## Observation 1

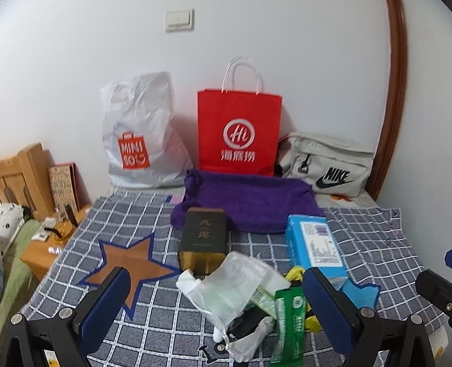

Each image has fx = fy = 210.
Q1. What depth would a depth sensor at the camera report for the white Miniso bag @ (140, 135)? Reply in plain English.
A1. About 46.3 centimetres from the camera.

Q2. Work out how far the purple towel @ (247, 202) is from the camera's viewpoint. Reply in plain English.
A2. Depth: 53.4 centimetres.

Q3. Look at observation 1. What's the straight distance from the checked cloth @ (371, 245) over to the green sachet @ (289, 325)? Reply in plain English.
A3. Roughly 33.5 centimetres.

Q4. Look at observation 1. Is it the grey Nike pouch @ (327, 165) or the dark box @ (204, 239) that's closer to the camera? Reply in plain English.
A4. It looks like the dark box is nearer.

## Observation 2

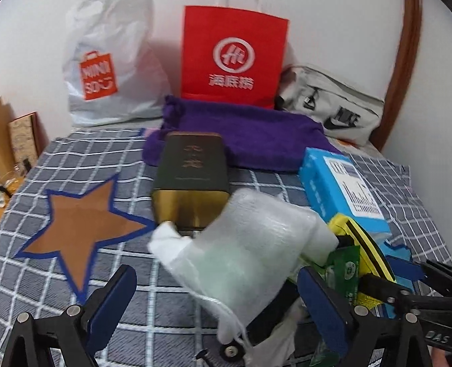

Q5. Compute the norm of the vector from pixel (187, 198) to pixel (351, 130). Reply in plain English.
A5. About 51.4 centimetres, straight-line.

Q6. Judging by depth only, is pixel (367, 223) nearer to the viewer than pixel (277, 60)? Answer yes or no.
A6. yes

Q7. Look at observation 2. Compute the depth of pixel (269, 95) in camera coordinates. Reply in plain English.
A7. 45.7 centimetres from the camera.

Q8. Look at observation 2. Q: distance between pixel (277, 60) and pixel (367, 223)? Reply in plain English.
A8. Looks like 38.7 centimetres.

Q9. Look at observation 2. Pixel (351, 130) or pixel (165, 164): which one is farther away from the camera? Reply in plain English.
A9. My answer is pixel (351, 130).

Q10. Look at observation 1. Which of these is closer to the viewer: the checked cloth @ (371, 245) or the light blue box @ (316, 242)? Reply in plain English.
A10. The closer one is the light blue box.

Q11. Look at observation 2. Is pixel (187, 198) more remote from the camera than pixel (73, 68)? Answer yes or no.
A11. no

